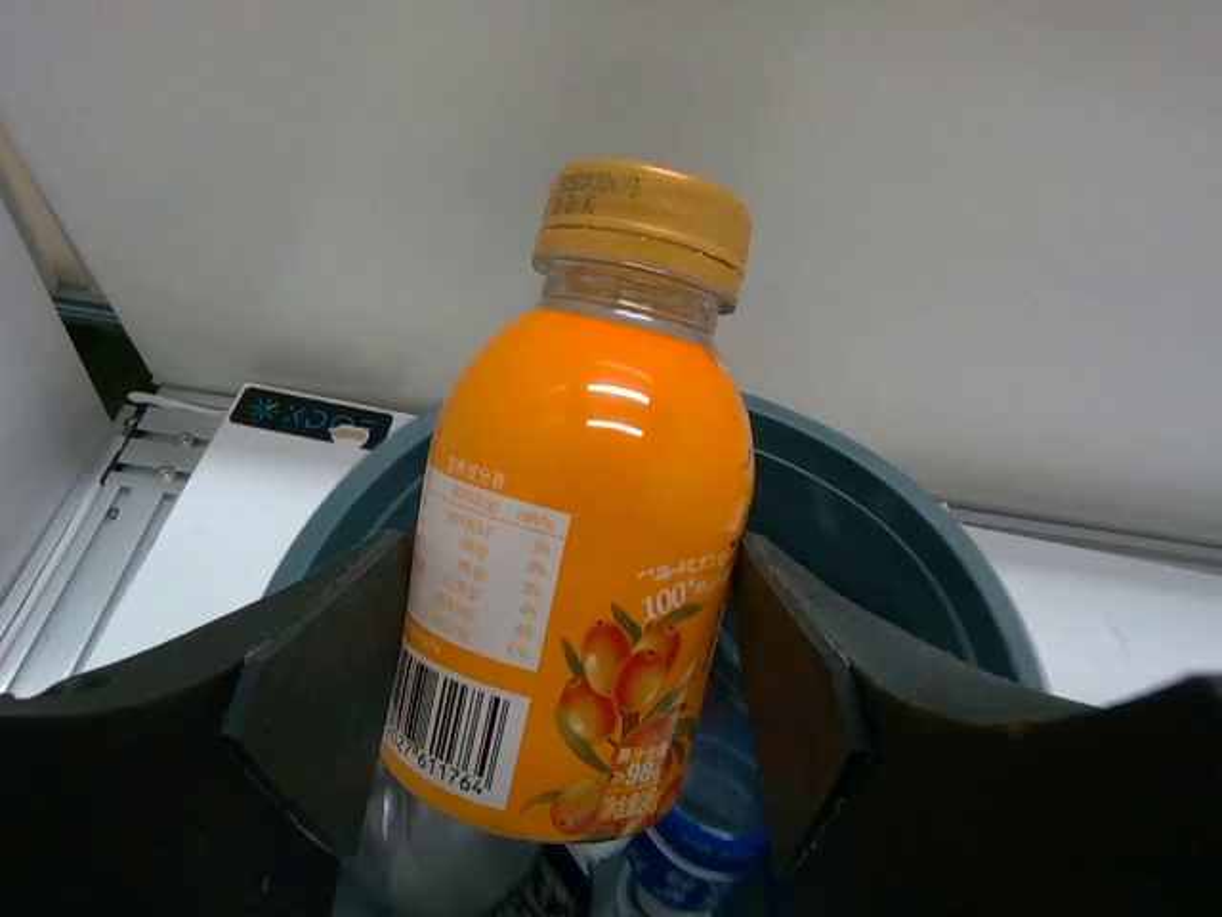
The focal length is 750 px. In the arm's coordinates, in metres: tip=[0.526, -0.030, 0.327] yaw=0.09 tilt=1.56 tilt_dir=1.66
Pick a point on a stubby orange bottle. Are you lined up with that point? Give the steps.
Stubby orange bottle: pixel (587, 497)
Where the gripper would land if it went straight down: (569, 550)
Gap right in the picture ≈ -0.001 m
Gap up in the picture ≈ -0.013 m (measured parallel to the ground, though from here the point appears above the landing spot)
Picture right, in the arm's axes = (cos(yaw), sin(yaw)) = (cos(0.09), sin(0.09)) = (0.996, 0.090)
Picture up, in the arm's axes = (-sin(yaw), cos(yaw)) = (-0.090, 0.996)
Move = gap right × picture right + gap up × picture up = -0.001 × (0.996, 0.090) + (-0.013) × (-0.090, 0.996) = (0.000, -0.013) m
Target = tip + move = (0.526, -0.030) + (0.000, -0.013) = (0.526, -0.043) m
Distance to move = √(0.000² + (-0.013)²) = 0.013 m
Lined up (within 0.02 m)? 0.013 < 0.02, so yes
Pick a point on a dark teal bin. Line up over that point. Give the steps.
Dark teal bin: pixel (850, 516)
Where the gripper would land if it went straight down: (569, 550)
Gap right in the picture ≈ 0.108 m
Gap up in the picture ≈ 0.073 m
Picture right, in the arm's axes = (cos(yaw), sin(yaw)) = (cos(0.09), sin(0.09)) = (0.996, 0.090)
Picture up, in the arm's axes = (-sin(yaw), cos(yaw)) = (-0.090, 0.996)
Move = gap right × picture right + gap up × picture up = 0.108 × (0.996, 0.090) + 0.073 × (-0.090, 0.996) = (0.101, 0.082) m
Target = tip + move = (0.526, -0.030) + (0.101, 0.082) = (0.627, 0.052) m
Distance to move = √(0.101² + 0.082²) = 0.130 m
Lined up before the move (within 0.02 m)? 0.130 ≥ 0.02, so no
